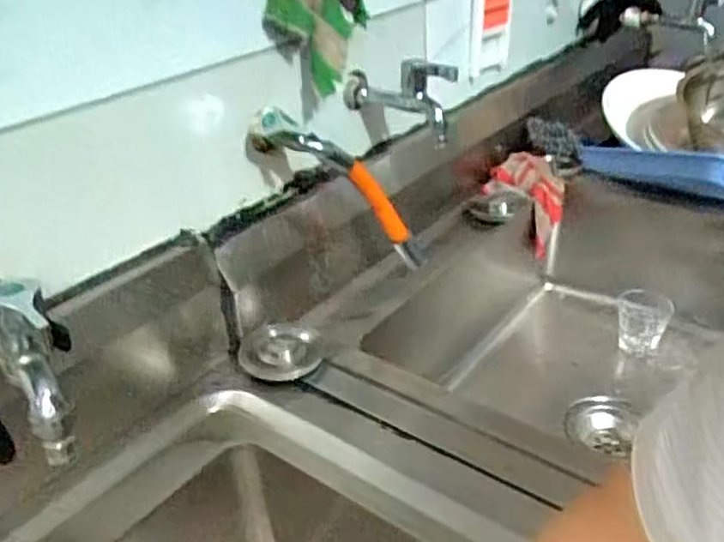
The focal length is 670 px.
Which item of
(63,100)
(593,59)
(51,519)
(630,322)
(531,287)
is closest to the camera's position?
(51,519)

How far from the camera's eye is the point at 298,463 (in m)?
0.559

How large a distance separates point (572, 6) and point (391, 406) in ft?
2.904

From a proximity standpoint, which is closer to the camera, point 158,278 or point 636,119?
point 158,278

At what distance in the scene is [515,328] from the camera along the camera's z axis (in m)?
1.005

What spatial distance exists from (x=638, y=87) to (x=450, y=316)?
480 mm

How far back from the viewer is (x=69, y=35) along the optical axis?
0.588 metres

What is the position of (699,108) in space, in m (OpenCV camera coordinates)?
(0.509, -0.245, 1.013)

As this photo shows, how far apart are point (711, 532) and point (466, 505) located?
0.257 meters

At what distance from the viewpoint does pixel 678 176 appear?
2.866 ft

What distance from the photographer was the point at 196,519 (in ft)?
1.911

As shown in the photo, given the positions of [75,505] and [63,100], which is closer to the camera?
[75,505]

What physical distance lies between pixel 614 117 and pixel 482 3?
32.9cm

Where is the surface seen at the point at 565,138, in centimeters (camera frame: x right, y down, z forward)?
(31.7, -20.6, 104.4)

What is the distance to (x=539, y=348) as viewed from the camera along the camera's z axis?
0.988 meters

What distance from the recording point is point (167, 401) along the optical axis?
24.42 inches

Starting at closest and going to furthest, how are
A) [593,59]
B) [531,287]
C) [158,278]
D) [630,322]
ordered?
[158,278], [630,322], [531,287], [593,59]

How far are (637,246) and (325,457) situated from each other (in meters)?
0.735

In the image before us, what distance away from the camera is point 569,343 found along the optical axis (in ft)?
3.269

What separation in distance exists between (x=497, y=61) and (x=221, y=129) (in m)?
0.516

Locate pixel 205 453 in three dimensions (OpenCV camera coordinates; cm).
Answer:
(-13.7, 15.9, 58.6)

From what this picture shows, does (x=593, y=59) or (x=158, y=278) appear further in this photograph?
(x=593, y=59)

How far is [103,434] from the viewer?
22.58 inches
